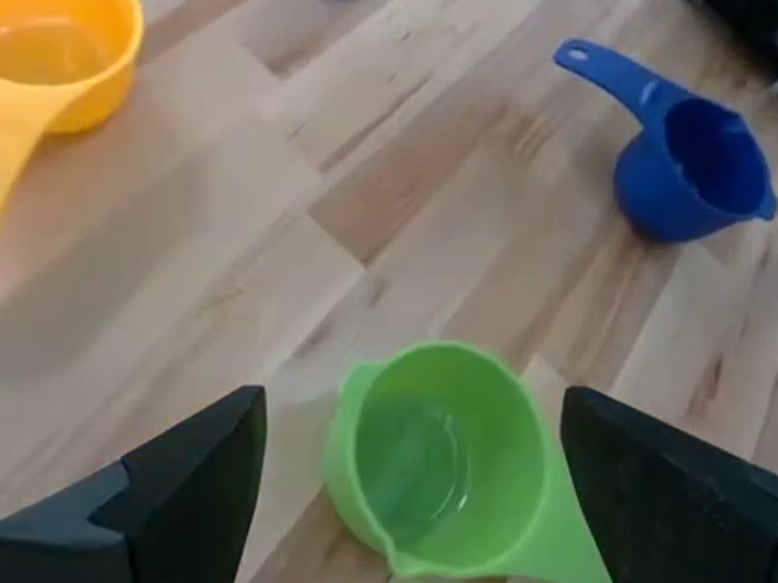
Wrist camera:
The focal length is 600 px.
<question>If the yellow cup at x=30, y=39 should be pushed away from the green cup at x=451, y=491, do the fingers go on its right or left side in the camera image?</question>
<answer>right</answer>
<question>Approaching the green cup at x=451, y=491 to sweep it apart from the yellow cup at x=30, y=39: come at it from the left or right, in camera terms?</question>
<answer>left</answer>
